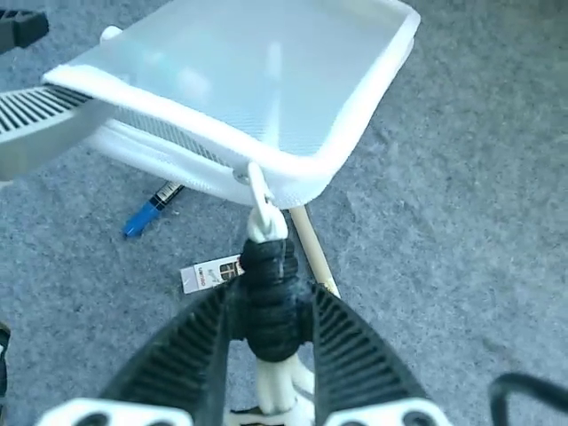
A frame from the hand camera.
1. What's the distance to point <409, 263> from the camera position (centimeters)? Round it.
~27 centimeters.
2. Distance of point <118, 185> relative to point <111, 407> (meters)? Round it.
~0.22 meters.
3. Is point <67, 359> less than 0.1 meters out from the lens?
No.
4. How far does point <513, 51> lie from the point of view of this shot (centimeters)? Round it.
~31 centimeters.
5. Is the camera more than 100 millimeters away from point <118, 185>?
Yes.
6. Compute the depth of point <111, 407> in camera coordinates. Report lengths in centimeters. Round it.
~7 centimeters.
